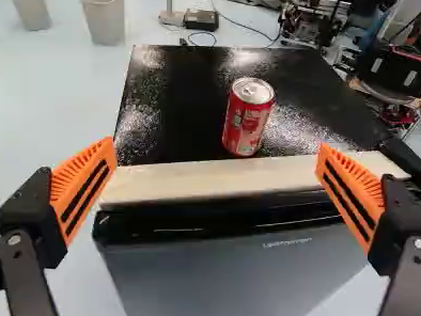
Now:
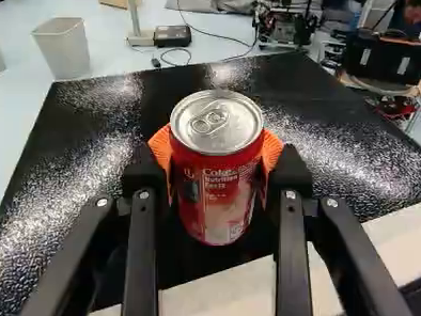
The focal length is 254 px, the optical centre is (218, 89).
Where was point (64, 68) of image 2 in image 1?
[103, 36]
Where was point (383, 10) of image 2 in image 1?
[402, 24]
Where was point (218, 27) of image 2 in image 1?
[245, 17]
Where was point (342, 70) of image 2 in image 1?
[353, 75]
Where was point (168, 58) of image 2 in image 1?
[194, 39]
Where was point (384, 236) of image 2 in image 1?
hidden
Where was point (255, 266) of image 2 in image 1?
[264, 162]
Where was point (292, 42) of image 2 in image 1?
[313, 41]
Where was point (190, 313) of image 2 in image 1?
[228, 174]
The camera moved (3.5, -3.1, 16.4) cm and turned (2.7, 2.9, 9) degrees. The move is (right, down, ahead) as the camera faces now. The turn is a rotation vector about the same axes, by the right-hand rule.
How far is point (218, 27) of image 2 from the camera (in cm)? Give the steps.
Same point in image 1: (245, 17)
Lens distortion: small
With the camera's turn undone = (245, 17) rotated by (-2.7, -2.9, -9) degrees = (221, 28)
Parallax in x = 221 - 218 = 3 px, too small to triangulate
Estimated depth ≈ 280.1 cm
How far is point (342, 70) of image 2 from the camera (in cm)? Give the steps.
Same point in image 1: (353, 75)
Lens distortion: small
With the camera's turn undone = (353, 75) rotated by (-2.7, -2.9, -9) degrees = (334, 68)
Parallax in x = 334 - 342 = -8 px, too small to triangulate
Estimated depth ≈ 128.3 cm
